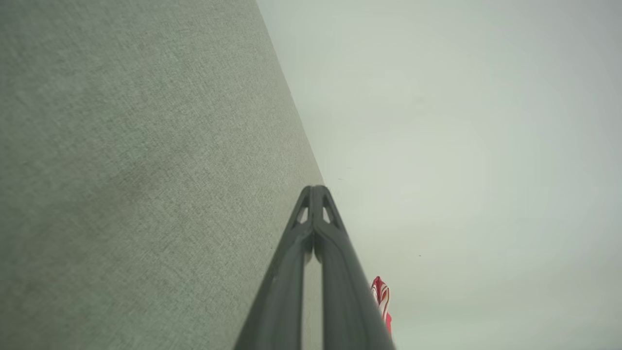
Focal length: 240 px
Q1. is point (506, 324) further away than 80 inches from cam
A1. no

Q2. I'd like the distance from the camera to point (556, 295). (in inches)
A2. Relative to the camera, point (556, 295) sits at a depth of 28.5 inches.

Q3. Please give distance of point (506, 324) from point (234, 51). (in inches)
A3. The distance from point (506, 324) to point (234, 51) is 47.9 inches.

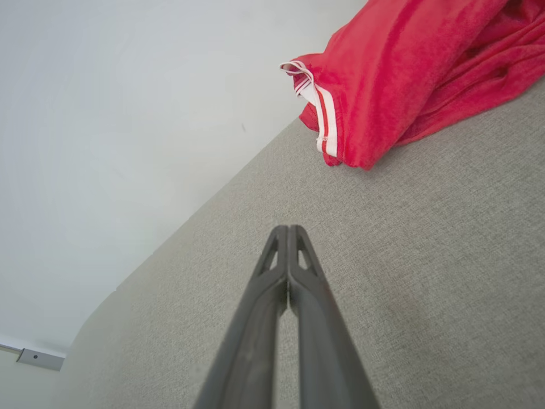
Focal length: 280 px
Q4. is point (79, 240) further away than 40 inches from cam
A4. no

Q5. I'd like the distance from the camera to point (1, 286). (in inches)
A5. Relative to the camera, point (1, 286) sits at a depth of 30.8 inches.

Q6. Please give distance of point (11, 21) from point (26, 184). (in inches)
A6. The distance from point (11, 21) to point (26, 184) is 12.6 inches.

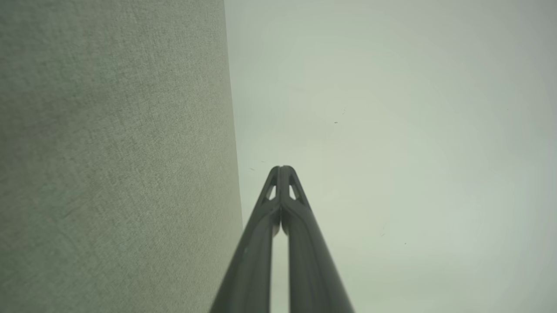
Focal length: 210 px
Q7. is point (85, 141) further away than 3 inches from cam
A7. yes

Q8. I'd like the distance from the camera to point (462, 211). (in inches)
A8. Relative to the camera, point (462, 211) sits at a depth of 25.6 inches.

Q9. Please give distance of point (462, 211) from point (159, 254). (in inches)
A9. The distance from point (462, 211) to point (159, 254) is 33.3 inches.

